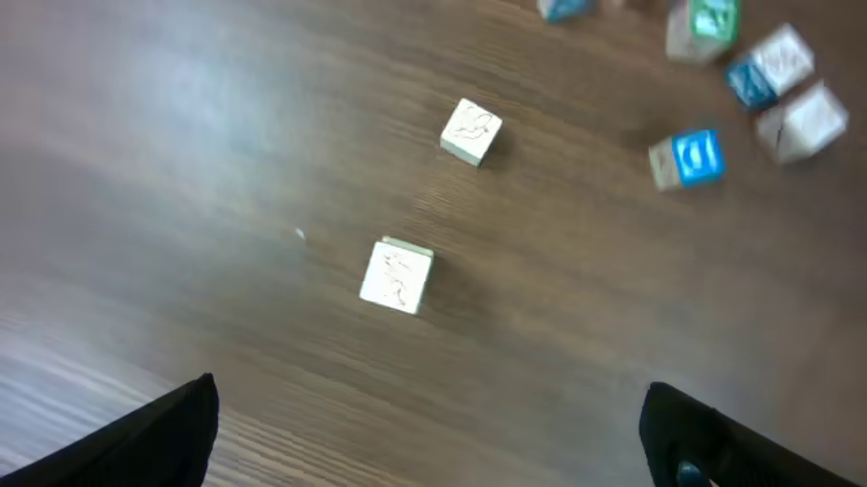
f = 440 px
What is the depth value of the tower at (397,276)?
Estimated at 22.7 cm.
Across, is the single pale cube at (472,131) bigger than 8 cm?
no
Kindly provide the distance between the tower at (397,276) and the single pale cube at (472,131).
It's about 11.7 cm.
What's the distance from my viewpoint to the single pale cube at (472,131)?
Depth: 28.7 cm.
